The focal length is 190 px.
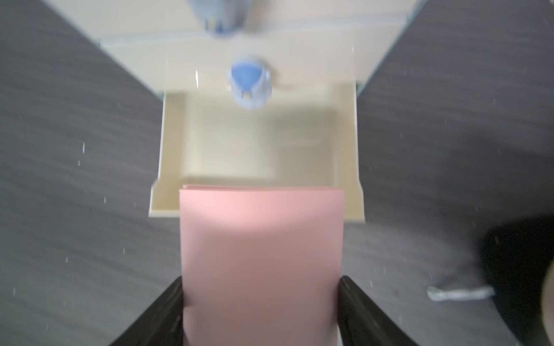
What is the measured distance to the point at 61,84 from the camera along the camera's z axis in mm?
246

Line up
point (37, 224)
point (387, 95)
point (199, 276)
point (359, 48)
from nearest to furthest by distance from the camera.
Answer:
point (199, 276) → point (359, 48) → point (387, 95) → point (37, 224)

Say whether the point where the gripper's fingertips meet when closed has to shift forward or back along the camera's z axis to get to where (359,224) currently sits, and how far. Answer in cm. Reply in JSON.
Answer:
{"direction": "forward", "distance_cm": 9.3}

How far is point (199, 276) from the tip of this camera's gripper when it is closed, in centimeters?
3.5

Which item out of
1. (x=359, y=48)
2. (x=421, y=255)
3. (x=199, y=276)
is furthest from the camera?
(x=421, y=255)

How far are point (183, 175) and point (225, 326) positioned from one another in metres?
0.151

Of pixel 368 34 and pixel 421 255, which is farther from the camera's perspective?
pixel 421 255

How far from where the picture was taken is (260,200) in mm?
80

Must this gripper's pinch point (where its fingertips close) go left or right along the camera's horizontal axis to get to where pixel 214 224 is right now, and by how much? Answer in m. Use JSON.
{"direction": "left", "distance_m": 0.022}

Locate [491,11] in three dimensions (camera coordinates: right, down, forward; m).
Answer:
(0.233, -0.157, 0.201)

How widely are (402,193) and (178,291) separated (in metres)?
0.201

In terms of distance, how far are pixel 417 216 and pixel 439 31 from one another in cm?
18.3

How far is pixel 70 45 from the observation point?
25.2 centimetres

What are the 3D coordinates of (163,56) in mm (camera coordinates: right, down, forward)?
(-59, -64, 112)

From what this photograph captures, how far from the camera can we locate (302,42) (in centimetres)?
10.5

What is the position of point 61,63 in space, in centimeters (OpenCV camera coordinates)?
(-26.5, -13.4, 25.0)

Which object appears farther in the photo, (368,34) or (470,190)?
(470,190)

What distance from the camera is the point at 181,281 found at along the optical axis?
81 millimetres

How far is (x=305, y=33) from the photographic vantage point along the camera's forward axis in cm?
10.0

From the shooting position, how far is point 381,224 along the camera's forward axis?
18.6 cm

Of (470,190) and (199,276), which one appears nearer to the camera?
(199,276)

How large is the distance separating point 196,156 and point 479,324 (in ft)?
0.975

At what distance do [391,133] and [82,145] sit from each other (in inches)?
13.74

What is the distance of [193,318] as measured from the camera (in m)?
0.076

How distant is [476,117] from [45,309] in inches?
19.11

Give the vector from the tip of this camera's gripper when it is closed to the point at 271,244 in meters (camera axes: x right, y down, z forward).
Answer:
(0.001, -0.024, -0.015)

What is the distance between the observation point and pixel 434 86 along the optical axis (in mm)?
197
